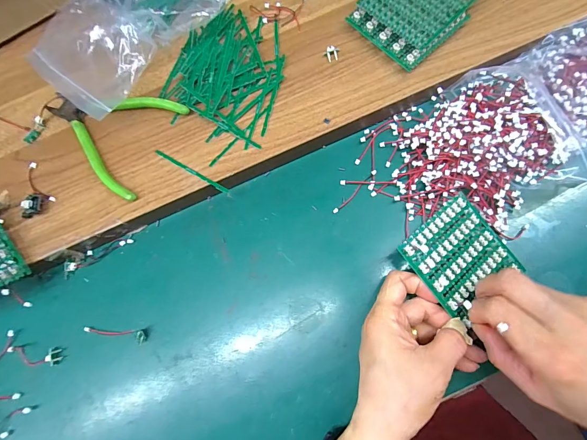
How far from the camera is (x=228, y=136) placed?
0.329 meters

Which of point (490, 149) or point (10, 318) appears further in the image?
point (10, 318)

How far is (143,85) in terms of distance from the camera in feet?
1.184

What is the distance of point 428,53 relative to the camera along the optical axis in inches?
11.66

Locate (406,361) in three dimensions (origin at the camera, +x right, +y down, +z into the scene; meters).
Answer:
(0.075, 0.093, 0.210)

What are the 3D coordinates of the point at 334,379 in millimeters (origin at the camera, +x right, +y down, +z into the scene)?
(37, 136, 281)

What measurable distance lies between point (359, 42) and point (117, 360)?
0.388 metres

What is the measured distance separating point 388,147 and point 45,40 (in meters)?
0.387

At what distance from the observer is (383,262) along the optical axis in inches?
11.64

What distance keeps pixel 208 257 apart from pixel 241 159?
101 millimetres

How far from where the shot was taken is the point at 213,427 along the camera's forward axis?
0.302 metres

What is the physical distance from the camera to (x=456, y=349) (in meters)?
0.213

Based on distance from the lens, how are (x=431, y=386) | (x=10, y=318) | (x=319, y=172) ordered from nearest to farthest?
(x=431, y=386) < (x=319, y=172) < (x=10, y=318)

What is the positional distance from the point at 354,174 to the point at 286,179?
0.068m

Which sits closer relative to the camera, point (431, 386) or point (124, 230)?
point (431, 386)

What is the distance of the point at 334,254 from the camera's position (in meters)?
0.308

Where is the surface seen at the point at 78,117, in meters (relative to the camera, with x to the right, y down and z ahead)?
(-0.213, -0.104, 0.358)

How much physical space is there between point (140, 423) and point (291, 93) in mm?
335

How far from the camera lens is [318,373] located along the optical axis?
285mm

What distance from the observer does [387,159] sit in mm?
315

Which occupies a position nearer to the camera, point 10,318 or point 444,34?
point 444,34

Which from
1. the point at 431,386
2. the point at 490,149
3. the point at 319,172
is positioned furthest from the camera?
the point at 319,172

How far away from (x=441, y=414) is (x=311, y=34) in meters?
0.445
